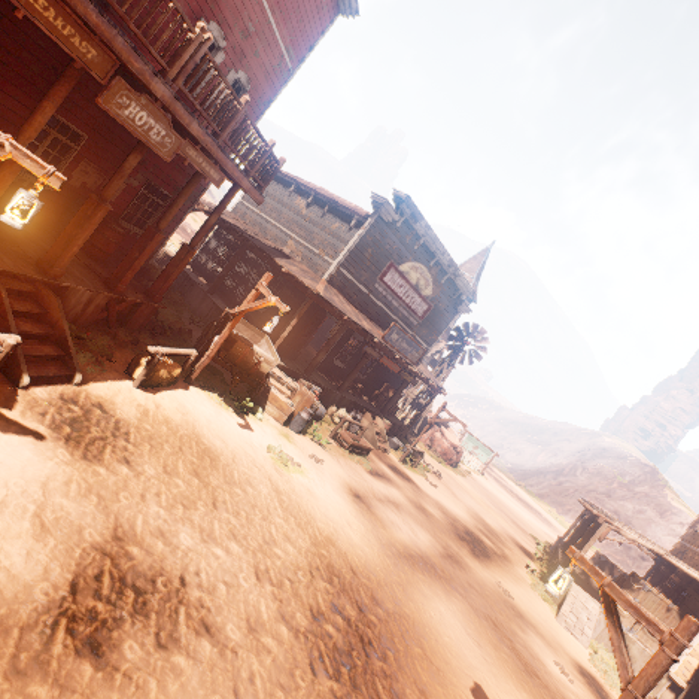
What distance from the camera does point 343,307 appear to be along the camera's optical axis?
17.4 meters

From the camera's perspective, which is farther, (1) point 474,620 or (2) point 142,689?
(1) point 474,620

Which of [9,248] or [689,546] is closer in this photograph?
[9,248]

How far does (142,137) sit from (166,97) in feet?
2.45

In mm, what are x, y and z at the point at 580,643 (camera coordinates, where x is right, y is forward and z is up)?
(7330, 16071, -9287)

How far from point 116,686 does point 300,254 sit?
55.4 ft

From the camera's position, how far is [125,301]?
11.1 m

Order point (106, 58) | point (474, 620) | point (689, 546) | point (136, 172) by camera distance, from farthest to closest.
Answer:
point (689, 546), point (136, 172), point (474, 620), point (106, 58)

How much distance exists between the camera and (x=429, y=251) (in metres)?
21.8

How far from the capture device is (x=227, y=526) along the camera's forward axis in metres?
7.57

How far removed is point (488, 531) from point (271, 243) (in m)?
15.8

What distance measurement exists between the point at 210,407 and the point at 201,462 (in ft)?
9.25

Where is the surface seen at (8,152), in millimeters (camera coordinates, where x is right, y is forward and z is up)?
(-3328, 4435, 1922)

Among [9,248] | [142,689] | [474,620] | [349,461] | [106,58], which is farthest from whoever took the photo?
[349,461]

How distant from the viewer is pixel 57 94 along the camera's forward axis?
6376 millimetres

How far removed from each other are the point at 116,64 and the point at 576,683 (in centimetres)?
1623

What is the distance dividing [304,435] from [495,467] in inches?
2098

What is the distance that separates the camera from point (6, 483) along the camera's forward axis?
5236mm

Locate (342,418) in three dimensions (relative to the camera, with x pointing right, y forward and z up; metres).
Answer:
(-0.29, 16.74, -2.33)

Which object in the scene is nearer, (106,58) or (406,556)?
(106,58)

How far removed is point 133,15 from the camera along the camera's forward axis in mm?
6092

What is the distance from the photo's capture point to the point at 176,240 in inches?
1518

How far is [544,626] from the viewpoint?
1492 centimetres
